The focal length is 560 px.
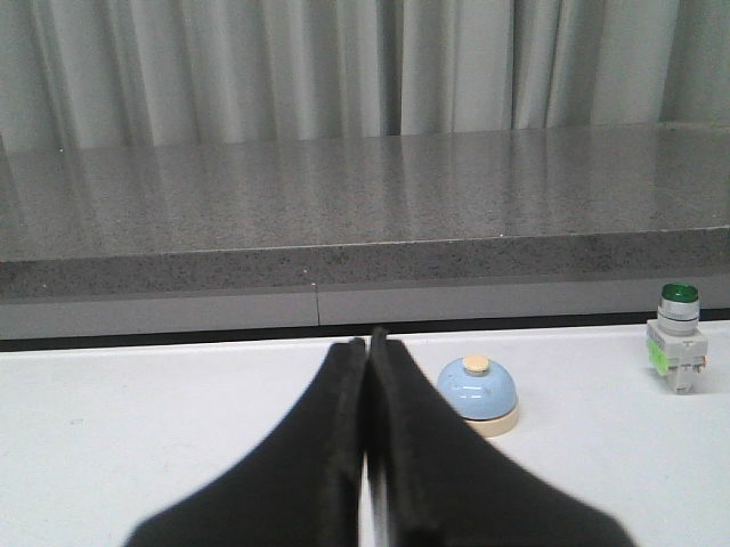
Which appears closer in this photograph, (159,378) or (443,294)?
(159,378)

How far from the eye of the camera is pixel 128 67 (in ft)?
3.664

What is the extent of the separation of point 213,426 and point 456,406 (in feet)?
0.605

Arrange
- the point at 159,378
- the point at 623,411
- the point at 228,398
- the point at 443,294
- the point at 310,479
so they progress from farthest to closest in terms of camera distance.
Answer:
the point at 443,294 → the point at 159,378 → the point at 228,398 → the point at 623,411 → the point at 310,479

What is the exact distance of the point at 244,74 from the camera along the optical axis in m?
1.099

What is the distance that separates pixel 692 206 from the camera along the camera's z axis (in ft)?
1.840

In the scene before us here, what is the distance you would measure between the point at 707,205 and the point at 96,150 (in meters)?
1.042

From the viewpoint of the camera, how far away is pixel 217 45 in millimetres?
1067

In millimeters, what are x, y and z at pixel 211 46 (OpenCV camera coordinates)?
(-295, -386, 1074)

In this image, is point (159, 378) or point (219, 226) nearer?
point (159, 378)

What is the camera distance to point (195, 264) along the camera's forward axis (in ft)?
1.706

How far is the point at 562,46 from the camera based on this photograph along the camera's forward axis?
1.052 meters

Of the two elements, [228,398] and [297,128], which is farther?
[297,128]

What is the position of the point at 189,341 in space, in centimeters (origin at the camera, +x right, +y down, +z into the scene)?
(-17.7, 9.4, 56.5)

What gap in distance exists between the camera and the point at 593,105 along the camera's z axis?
1141 millimetres

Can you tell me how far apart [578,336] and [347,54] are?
2.485ft

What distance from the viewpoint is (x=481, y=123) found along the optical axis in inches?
43.53

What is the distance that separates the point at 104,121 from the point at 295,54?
422 millimetres

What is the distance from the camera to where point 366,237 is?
529 mm

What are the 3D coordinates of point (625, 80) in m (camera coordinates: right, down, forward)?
(0.514, -0.333, 1.117)

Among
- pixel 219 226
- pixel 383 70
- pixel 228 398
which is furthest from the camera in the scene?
pixel 383 70

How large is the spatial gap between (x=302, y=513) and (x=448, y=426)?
0.029 metres

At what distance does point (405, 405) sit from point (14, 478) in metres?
0.410
